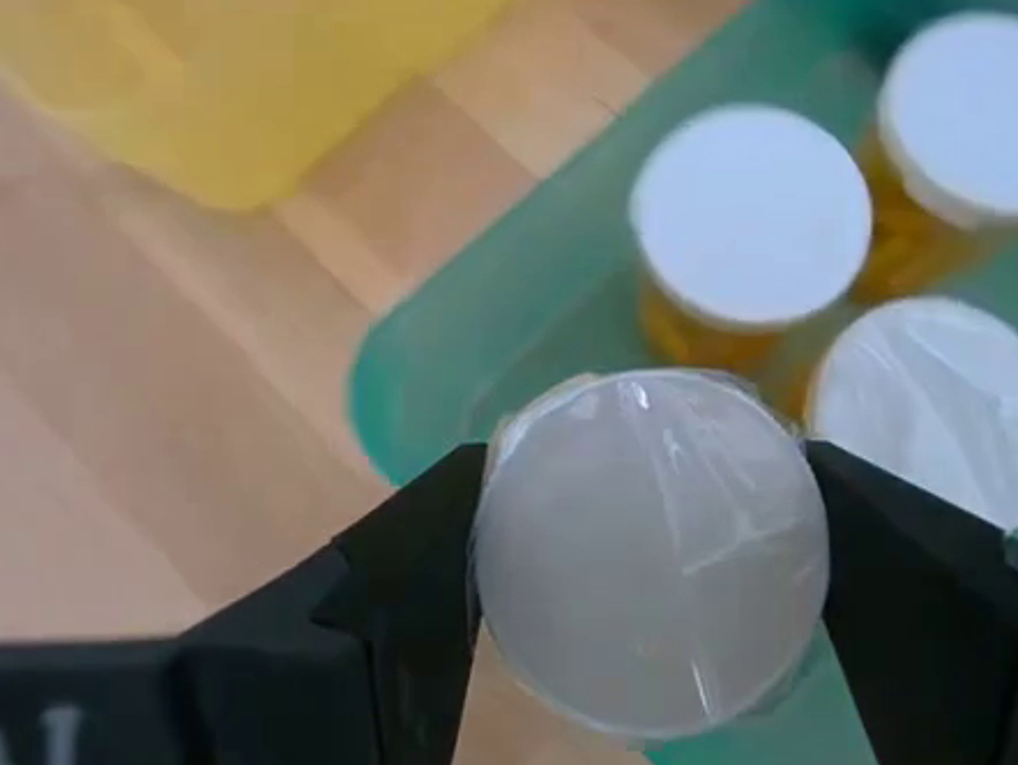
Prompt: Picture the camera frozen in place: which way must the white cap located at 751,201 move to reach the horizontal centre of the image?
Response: Left

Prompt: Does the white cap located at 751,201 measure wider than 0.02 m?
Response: Yes

